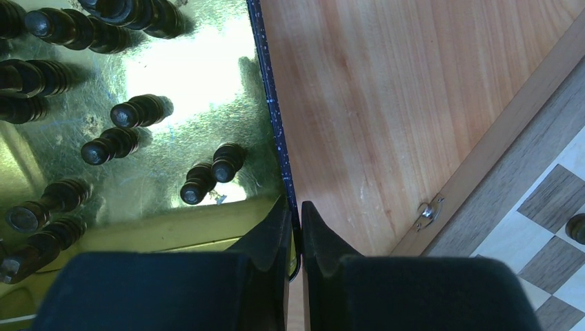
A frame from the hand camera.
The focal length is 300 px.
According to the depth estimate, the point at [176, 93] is 15 centimetres from the camera.
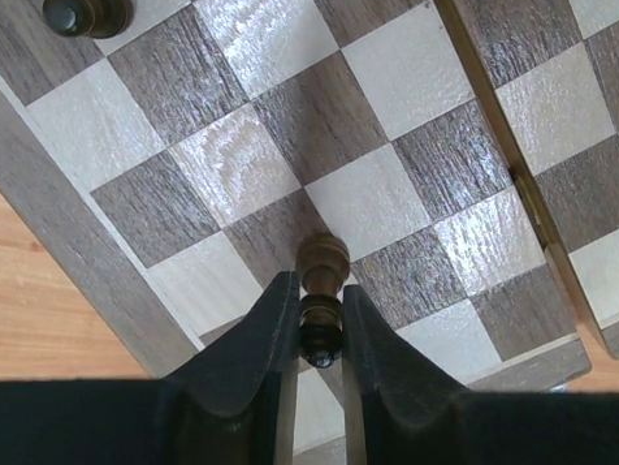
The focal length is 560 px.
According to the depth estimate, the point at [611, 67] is 16 centimetres from the camera.
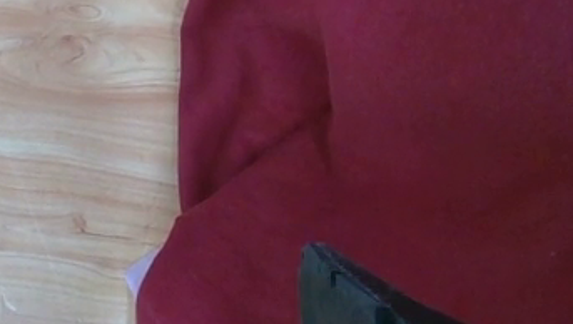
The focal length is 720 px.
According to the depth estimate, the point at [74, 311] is 30 centimetres from the camera.
